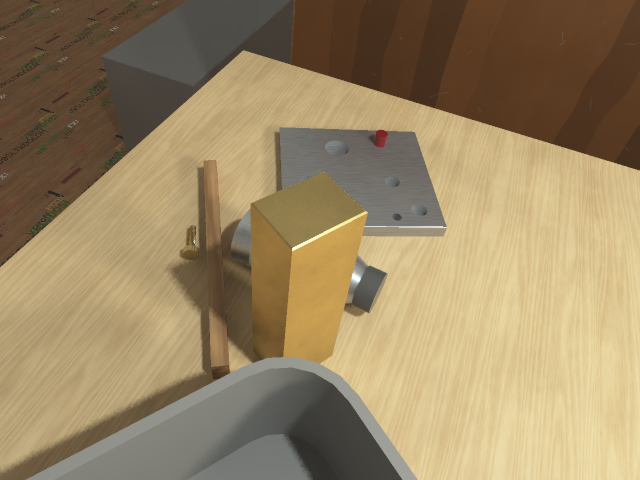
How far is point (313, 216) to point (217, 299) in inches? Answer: approximately 5 inches
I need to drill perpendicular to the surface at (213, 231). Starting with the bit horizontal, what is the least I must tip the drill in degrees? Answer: approximately 90°
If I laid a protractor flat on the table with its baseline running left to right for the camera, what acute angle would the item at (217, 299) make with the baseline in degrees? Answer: approximately 80°
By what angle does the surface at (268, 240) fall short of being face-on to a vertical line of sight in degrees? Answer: approximately 90°
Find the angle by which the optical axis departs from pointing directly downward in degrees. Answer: approximately 41°
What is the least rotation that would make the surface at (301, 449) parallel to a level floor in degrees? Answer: approximately 0°
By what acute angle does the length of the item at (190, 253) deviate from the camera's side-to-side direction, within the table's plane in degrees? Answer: approximately 83°
